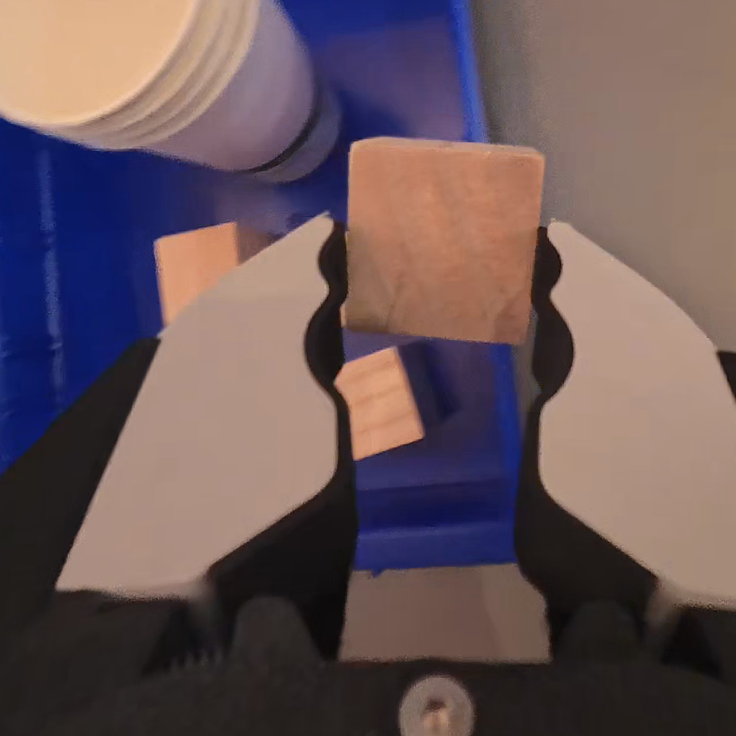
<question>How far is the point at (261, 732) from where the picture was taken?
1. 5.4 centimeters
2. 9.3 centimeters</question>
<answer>1. 5.4 centimeters</answer>
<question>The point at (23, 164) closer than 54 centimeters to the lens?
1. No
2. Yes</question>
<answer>2. Yes</answer>
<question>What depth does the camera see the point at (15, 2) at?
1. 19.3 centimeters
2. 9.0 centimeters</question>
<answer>1. 19.3 centimeters</answer>
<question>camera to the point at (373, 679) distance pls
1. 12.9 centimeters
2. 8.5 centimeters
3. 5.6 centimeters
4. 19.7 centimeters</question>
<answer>3. 5.6 centimeters</answer>
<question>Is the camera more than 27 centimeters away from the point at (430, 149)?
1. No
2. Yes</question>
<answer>1. No</answer>
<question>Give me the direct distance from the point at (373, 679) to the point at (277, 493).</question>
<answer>2.5 centimeters</answer>
